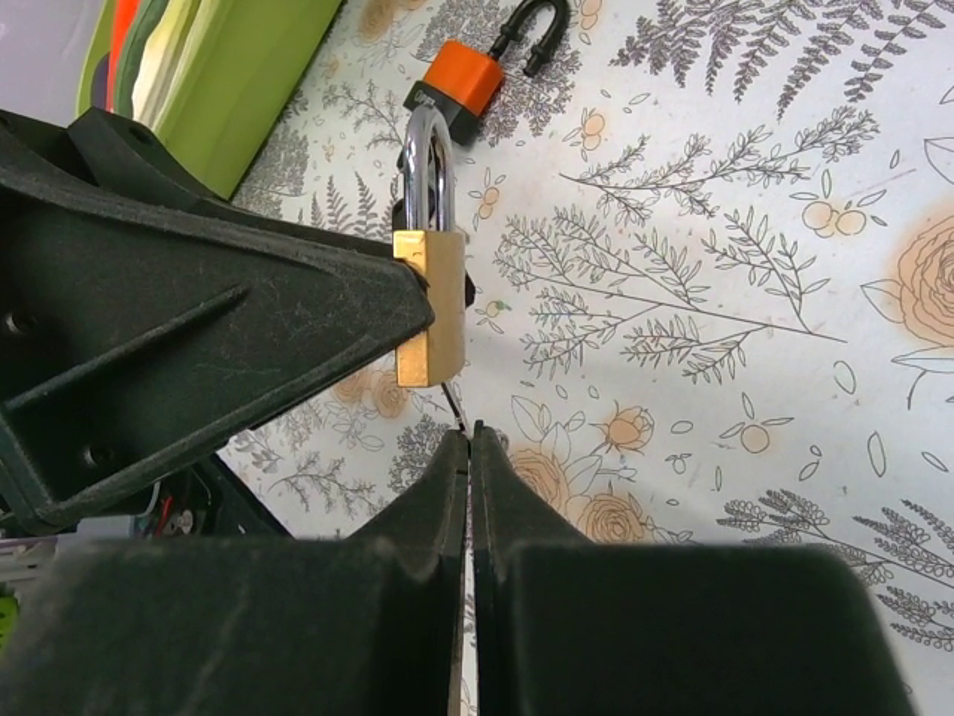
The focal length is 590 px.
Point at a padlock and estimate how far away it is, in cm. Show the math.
Location: (433, 357)
Endpoints: (429, 108), (429, 385)
Apparent size = 385 - 108 = 277 px
Actual size: about 5.6 cm
Distance from the camera = focal length * actual size / apparent size = 590 * 5.6 / 277 = 11.9 cm
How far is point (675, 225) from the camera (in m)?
0.23
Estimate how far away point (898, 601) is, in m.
0.17
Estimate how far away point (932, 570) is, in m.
0.16
